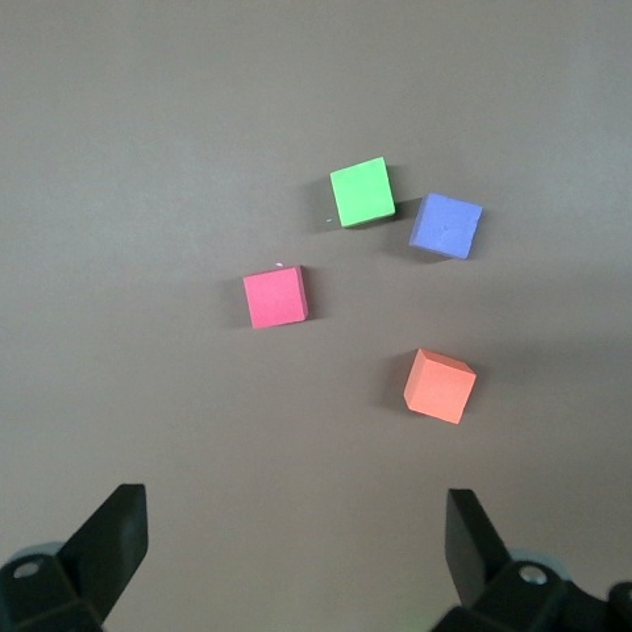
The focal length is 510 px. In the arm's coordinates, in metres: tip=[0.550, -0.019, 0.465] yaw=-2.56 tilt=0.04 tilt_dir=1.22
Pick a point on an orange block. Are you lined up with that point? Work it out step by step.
Orange block: pixel (441, 386)
Going straight down, the gripper lands at: (334, 328)
Gap right in the picture ≈ 0.121 m
Gap up in the picture ≈ -0.059 m
Picture right, in the arm's axes = (cos(yaw), sin(yaw)) = (cos(-2.56), sin(-2.56)) = (-0.836, -0.549)
Picture up, in the arm's axes = (-sin(yaw), cos(yaw)) = (0.549, -0.836)
Move = gap right × picture right + gap up × picture up = 0.121 × (-0.836, -0.549) + (-0.059) × (0.549, -0.836) = (-0.134, -0.017) m
Goal = tip + move = (0.550, -0.019) + (-0.134, -0.017) = (0.416, -0.036) m
Distance to move = √((-0.134)² + (-0.017)²) = 0.135 m
Lined up (within 0.02 m)? 0.135 ≥ 0.02, so no
